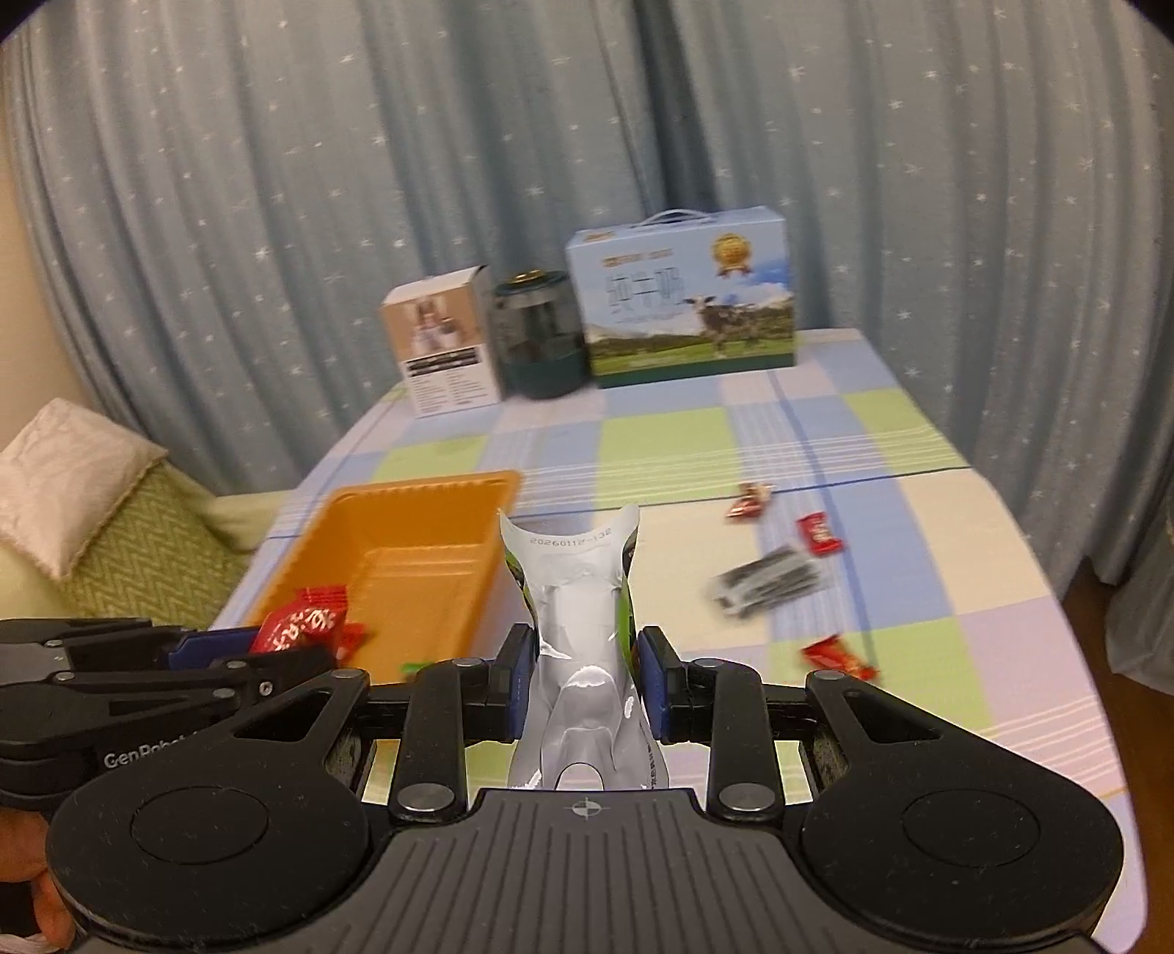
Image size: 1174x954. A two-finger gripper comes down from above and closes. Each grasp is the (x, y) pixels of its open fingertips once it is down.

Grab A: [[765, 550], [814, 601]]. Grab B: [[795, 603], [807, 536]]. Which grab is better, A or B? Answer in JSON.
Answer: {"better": "A", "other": "slips"}

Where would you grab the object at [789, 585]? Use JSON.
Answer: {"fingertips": [[752, 553], [800, 613]]}

